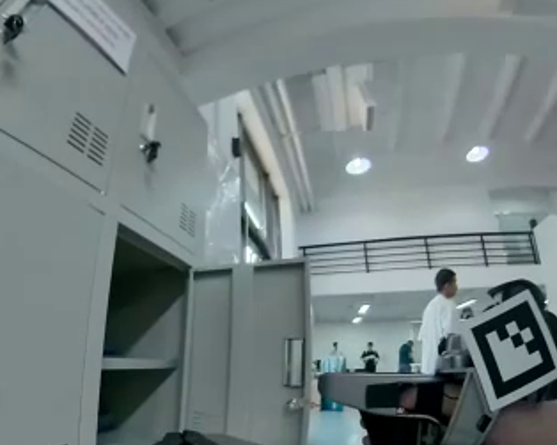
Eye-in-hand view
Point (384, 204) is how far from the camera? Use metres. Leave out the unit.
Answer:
6.822
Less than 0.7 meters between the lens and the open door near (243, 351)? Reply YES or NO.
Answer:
YES
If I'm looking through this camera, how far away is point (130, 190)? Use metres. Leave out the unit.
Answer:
0.401
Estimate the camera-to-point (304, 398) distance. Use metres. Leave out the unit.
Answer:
0.424
